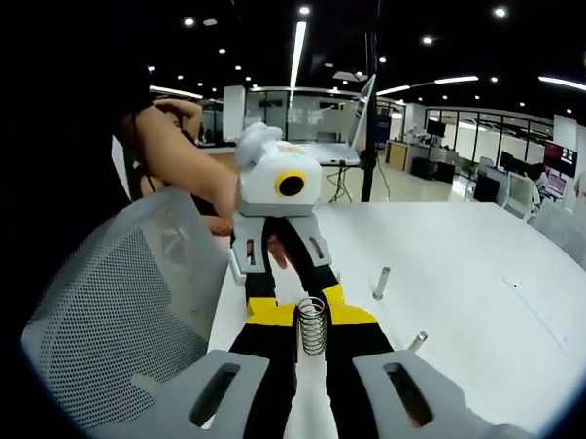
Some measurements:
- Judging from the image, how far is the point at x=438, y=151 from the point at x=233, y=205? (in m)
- ~5.59 m.
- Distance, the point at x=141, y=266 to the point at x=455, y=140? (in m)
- ~6.60 m.
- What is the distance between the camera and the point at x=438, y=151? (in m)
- ~4.03 m.
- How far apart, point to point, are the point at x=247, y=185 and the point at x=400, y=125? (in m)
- ~6.49 m.
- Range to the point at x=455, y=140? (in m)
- ~4.15 m.
